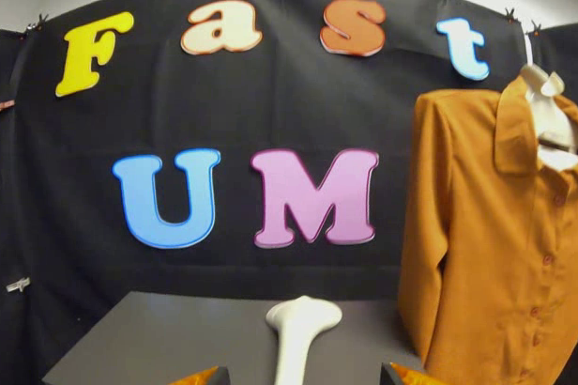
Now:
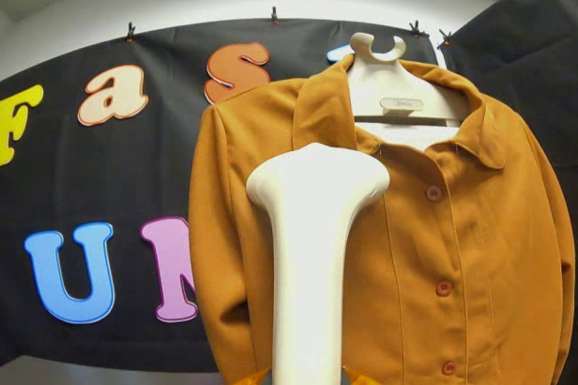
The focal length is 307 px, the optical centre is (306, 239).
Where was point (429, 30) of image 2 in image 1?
[522, 18]
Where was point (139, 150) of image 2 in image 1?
[252, 83]
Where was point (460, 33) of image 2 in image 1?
[551, 30]
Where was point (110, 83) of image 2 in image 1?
[217, 15]
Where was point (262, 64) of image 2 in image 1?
[379, 22]
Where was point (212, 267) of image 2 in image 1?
[431, 231]
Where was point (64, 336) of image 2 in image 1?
[147, 261]
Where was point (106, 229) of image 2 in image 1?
[213, 156]
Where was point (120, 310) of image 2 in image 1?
[217, 235]
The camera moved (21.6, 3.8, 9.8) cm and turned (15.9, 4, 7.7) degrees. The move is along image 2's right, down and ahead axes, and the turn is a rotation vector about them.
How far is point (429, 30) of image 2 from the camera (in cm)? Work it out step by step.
In image 1: (522, 18)
Lens distortion: too large to triangulate
Depth by eye ≈ 97.8 cm
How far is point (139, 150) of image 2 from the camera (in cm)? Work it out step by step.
In image 1: (252, 83)
Lens distortion: too large to triangulate
Depth by eye ≈ 73.3 cm
